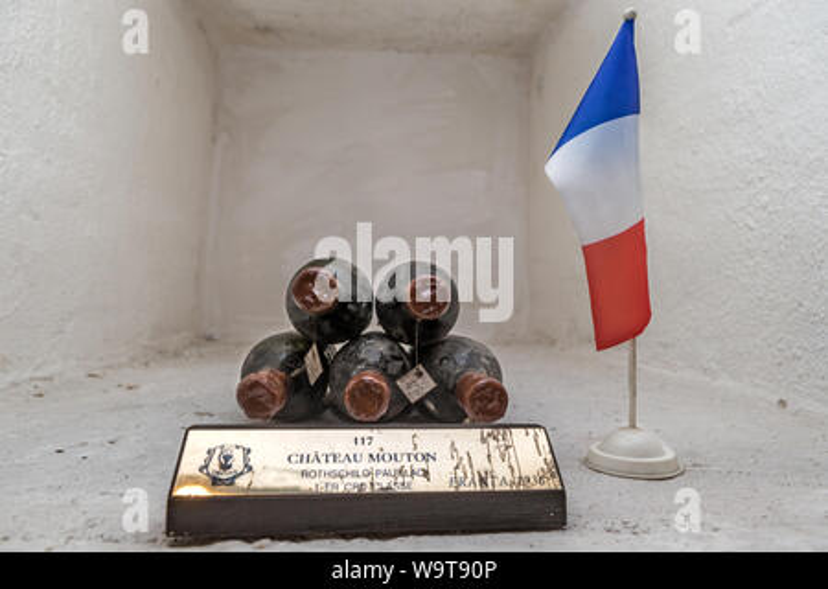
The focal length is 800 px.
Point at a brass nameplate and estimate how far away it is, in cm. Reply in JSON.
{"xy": [363, 481], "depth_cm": 52.2}
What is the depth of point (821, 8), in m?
0.82
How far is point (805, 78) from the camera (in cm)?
84.6
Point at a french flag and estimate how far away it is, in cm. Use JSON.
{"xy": [609, 194], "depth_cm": 61.4}
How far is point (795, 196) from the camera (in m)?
0.86
